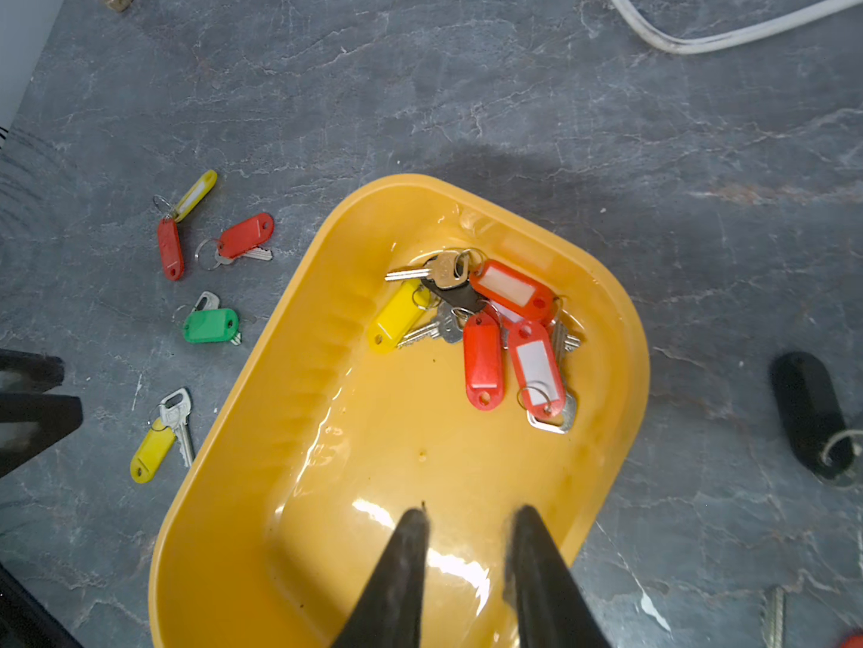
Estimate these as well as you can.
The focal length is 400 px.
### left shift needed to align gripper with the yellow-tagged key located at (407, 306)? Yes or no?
yes

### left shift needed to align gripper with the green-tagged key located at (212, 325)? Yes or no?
yes

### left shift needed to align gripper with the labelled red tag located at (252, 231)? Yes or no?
yes

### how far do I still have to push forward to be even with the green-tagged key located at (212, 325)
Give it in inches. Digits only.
7.2

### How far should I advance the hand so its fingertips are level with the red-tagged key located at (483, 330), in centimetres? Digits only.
12.3

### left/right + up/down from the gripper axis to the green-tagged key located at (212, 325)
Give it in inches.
left: 7.4, then down: 2.6

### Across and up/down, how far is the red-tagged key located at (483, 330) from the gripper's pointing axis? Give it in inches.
right: 0.2, then down: 1.1

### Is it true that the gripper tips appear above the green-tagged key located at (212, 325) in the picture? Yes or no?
no

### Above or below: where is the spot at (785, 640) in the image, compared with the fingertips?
below

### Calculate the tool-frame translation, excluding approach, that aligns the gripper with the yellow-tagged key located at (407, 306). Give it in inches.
left: 1.5, then down: 1.2

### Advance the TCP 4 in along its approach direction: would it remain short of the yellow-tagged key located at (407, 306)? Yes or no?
yes

